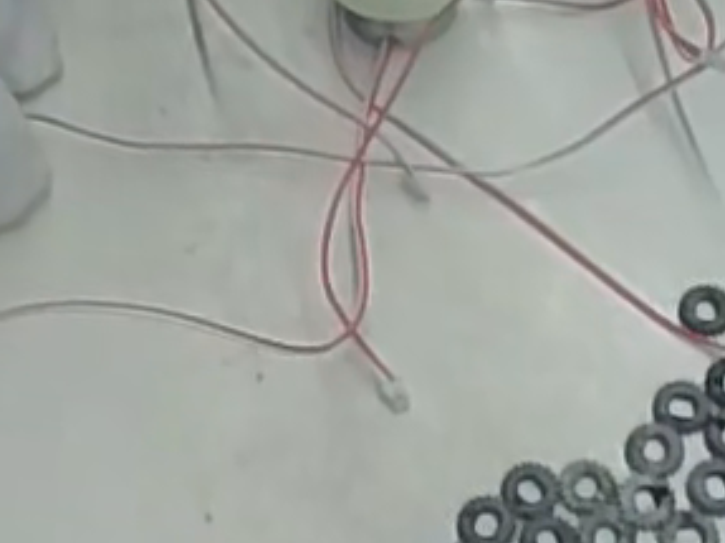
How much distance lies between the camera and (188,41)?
32.1 centimetres

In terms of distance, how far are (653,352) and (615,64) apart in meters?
0.072

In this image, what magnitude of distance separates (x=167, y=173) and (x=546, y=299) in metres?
0.080

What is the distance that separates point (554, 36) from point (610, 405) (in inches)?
3.48

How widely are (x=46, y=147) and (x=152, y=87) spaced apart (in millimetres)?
26

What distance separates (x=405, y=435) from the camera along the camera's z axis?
0.920 feet

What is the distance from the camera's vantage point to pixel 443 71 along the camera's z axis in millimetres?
332

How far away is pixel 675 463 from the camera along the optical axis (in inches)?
10.76

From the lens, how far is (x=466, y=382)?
0.935 feet

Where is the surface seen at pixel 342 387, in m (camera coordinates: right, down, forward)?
(-0.004, 0.022, 0.286)

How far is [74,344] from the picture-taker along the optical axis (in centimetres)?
29.7

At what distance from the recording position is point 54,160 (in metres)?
0.306

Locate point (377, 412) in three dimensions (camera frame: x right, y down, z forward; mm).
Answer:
(3, 27, 283)

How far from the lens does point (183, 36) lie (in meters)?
0.323

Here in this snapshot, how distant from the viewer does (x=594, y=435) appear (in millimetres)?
276

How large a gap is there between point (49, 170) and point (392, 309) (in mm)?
75

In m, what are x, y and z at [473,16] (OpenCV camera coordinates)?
(0.024, -0.055, 0.324)
